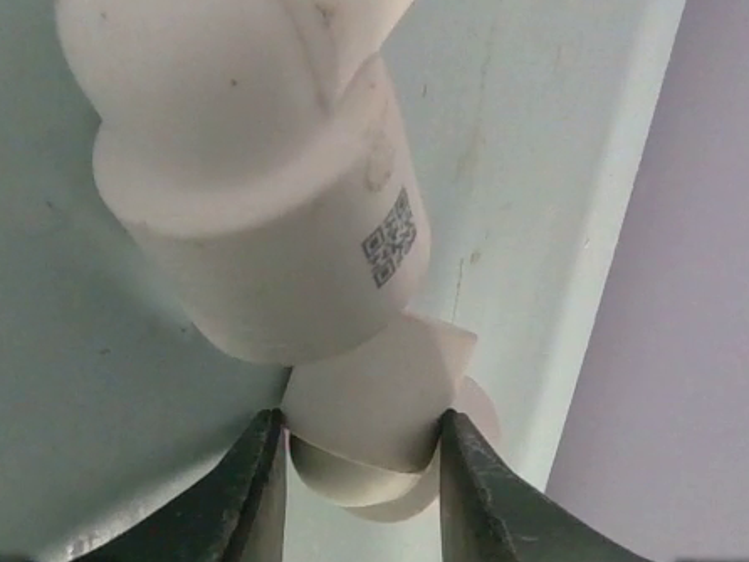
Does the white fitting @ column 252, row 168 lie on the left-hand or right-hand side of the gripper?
Left

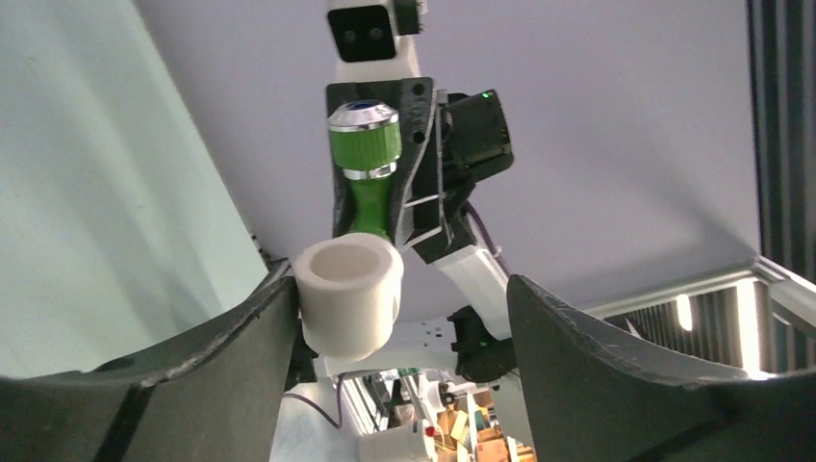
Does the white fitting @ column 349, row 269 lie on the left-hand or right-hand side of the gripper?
Left

